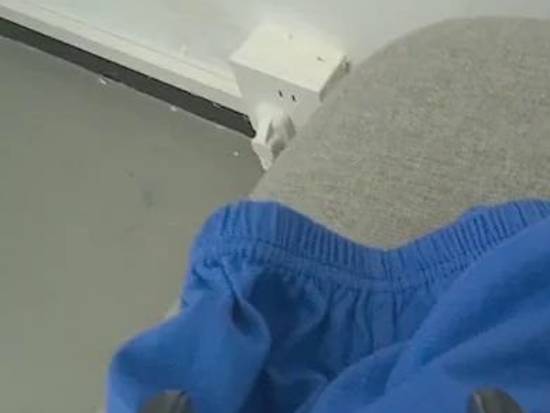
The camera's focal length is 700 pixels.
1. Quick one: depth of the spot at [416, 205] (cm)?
Maybe 27.4 centimetres.
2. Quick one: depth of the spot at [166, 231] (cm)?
Maybe 74.4 centimetres.
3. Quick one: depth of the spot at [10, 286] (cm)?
Maybe 75.6 centimetres.
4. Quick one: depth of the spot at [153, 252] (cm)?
Maybe 73.2 centimetres.
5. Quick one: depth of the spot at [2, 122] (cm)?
Maybe 89.7 centimetres.
